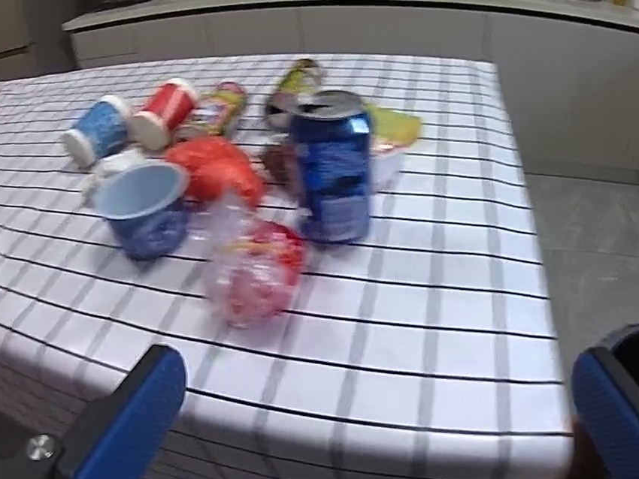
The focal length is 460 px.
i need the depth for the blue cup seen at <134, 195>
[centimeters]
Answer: 37
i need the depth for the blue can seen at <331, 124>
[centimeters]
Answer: 30
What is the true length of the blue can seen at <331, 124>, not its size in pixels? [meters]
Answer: 0.11
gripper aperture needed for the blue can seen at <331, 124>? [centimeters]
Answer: 5
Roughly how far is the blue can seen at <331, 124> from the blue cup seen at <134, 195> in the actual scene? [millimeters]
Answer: 199
